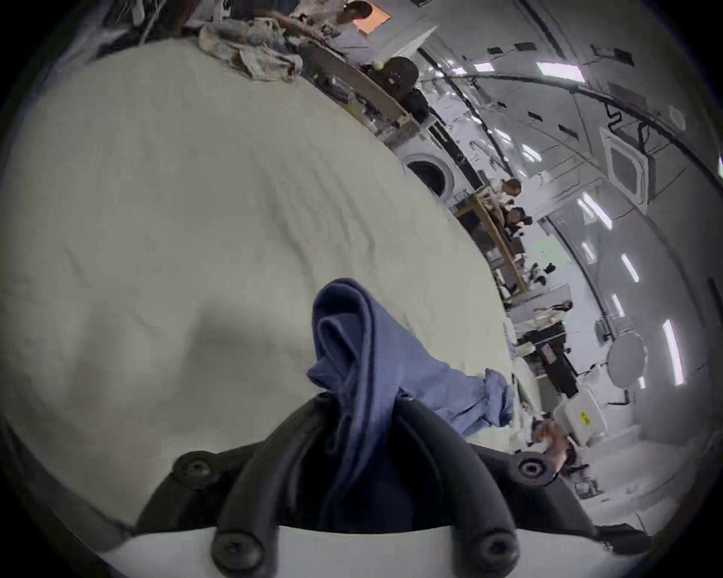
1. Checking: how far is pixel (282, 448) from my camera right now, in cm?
Approximately 5.5 centimeters
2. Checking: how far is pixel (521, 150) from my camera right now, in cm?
Approximately 520.6 centimeters
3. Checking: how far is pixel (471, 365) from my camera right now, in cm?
Approximately 44.8 centimeters
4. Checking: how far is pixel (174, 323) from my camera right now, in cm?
Approximately 11.8 centimeters
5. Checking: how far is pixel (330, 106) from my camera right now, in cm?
Approximately 56.9 centimeters
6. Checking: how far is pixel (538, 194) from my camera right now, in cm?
Approximately 447.4 centimeters
